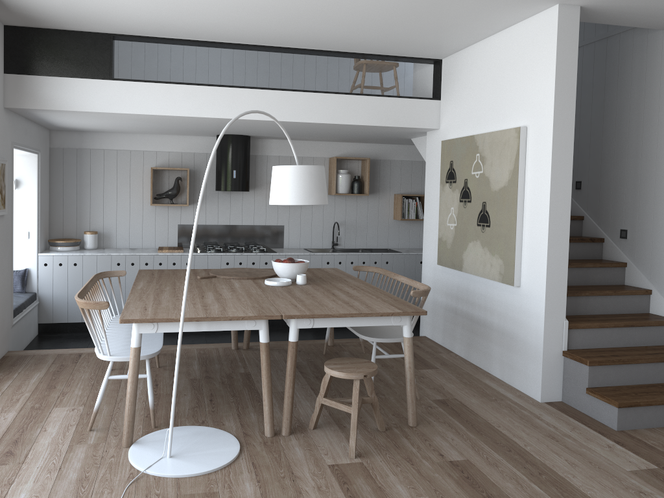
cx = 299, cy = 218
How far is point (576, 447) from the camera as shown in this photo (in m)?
3.41

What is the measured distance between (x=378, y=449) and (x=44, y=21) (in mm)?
4176

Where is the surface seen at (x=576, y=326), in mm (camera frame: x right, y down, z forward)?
(2037, 792, 4195)

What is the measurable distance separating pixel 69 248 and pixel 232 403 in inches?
136

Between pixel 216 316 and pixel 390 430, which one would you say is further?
pixel 390 430

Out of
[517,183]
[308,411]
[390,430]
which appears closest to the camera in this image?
[390,430]

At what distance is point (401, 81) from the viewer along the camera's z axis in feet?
18.8

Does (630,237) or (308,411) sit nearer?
(308,411)

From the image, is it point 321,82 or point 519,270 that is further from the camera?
point 321,82

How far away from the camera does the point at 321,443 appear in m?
3.39

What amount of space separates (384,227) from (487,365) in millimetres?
3122

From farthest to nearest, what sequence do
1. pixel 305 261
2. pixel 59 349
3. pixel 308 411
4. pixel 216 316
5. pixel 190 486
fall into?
1. pixel 59 349
2. pixel 305 261
3. pixel 308 411
4. pixel 216 316
5. pixel 190 486

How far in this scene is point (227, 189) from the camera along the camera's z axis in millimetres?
6834

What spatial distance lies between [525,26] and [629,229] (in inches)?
78.0

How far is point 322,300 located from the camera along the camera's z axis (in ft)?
12.8

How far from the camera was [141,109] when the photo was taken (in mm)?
5143

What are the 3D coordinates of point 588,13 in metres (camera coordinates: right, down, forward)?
(2.13, -1.51, 4.22)

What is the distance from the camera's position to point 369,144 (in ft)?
25.0

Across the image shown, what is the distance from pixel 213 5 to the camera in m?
4.23

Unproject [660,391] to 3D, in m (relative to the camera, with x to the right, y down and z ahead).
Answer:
(2.45, 1.17, 3.88)

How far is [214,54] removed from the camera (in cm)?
533

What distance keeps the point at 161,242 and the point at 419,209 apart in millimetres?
3352

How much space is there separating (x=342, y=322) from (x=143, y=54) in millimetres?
3161
